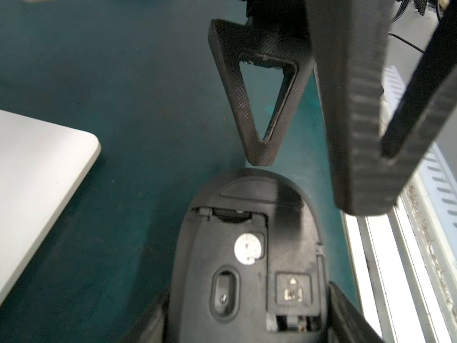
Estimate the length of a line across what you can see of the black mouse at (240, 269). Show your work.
Physical size ≈ 5.2 cm
Endpoints: (173, 269), (325, 269)
Size in the image = 325 - 173 = 152 px
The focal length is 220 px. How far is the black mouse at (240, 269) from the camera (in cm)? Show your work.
Distance = focal length × physical size / size in the image = 220 × 5.2 / 152 = 7.5 cm
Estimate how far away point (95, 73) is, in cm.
18.0
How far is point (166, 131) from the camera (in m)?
0.166
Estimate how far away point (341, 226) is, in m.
0.159
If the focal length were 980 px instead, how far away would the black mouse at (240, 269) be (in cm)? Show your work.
Distance = focal length × physical size / size in the image = 980 × 5.2 / 152 = 33.5 cm
